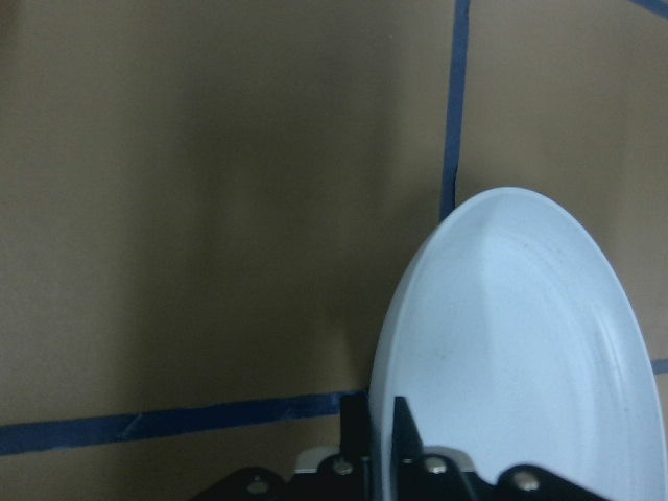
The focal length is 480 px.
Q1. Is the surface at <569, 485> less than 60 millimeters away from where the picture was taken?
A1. no

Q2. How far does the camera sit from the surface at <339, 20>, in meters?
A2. It's about 0.206 meters away.

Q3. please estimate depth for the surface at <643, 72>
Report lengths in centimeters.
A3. About 30.8 centimeters.

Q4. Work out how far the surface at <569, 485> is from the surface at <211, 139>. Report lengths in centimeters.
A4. Close to 15.7 centimeters.

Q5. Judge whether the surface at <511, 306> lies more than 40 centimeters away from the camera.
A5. no

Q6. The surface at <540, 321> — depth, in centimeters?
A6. Somewhere near 24.0 centimeters.

